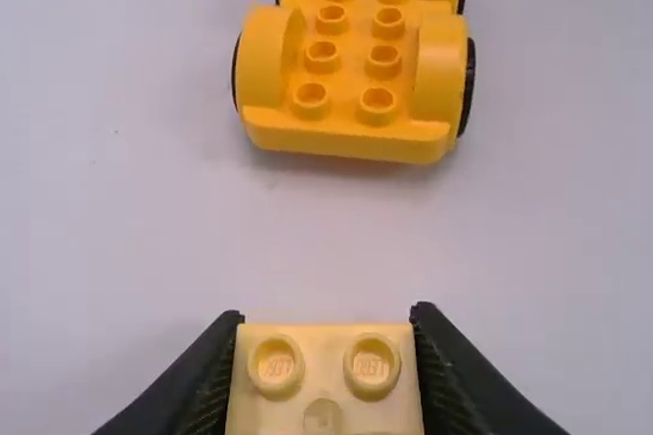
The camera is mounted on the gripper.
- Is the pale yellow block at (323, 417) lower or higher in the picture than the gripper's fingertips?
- lower
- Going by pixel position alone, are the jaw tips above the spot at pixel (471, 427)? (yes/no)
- yes
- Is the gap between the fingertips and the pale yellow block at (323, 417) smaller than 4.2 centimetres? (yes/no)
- yes
